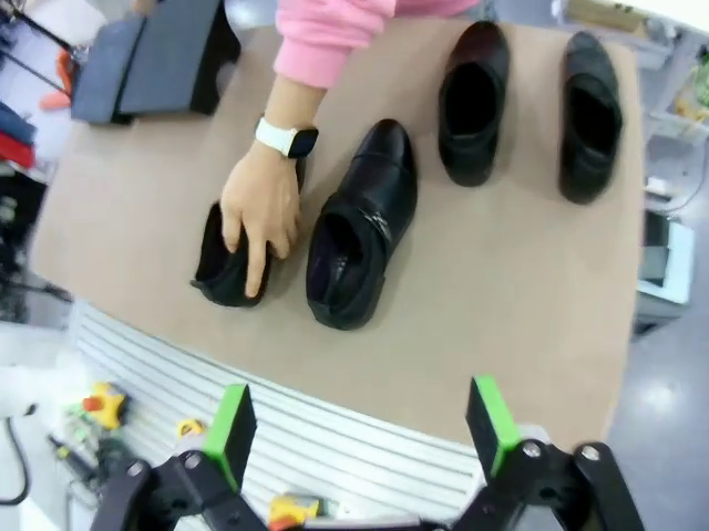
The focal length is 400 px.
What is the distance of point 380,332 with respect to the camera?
48.0 cm

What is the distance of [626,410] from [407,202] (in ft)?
3.790

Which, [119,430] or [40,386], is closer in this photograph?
[40,386]

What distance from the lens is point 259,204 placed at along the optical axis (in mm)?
439

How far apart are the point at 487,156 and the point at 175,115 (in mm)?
582

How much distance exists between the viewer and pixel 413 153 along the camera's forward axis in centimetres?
51.1

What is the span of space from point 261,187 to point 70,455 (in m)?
0.888

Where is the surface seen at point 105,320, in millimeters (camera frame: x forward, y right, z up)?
(821, -591, -112)

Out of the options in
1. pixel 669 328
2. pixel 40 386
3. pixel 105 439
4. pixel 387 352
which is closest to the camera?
pixel 387 352

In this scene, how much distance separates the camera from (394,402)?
1.510 ft

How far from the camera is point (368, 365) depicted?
478 millimetres

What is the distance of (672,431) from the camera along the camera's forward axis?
0.975 metres

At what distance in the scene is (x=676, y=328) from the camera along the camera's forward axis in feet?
3.431

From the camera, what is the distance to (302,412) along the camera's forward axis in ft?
2.079

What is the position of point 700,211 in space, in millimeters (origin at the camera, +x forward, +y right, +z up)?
(1073, 1278, 227)

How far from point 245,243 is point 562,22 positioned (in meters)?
1.652

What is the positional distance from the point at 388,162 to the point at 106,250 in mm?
558

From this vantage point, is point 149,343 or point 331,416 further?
point 149,343

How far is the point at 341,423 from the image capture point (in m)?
0.611

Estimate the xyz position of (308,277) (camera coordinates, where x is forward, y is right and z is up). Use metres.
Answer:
(0.429, -0.050, -0.004)

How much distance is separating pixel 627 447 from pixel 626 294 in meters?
1.030

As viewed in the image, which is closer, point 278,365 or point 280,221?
point 280,221

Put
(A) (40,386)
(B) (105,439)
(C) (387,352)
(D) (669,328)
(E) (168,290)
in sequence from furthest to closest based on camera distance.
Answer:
(D) (669,328) → (B) (105,439) → (A) (40,386) → (E) (168,290) → (C) (387,352)
